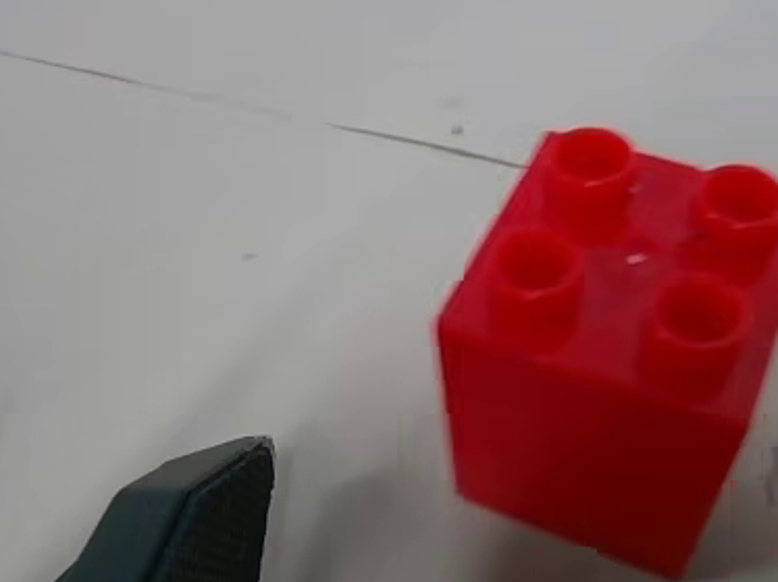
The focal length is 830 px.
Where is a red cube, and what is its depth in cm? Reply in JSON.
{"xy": [610, 323], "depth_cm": 7.9}
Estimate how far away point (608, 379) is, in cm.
7.5
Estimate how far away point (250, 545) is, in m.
0.093
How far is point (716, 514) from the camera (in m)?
0.103
